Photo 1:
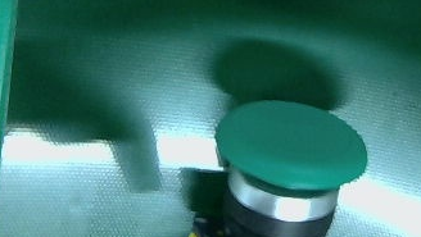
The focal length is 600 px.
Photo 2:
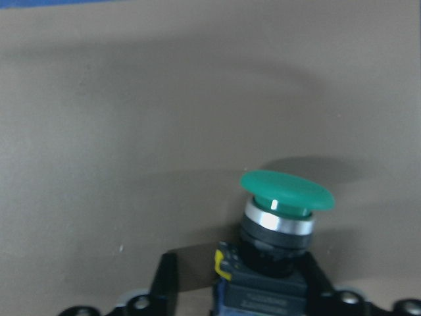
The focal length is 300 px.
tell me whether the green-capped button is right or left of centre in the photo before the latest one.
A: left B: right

B

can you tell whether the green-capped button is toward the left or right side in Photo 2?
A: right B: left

A

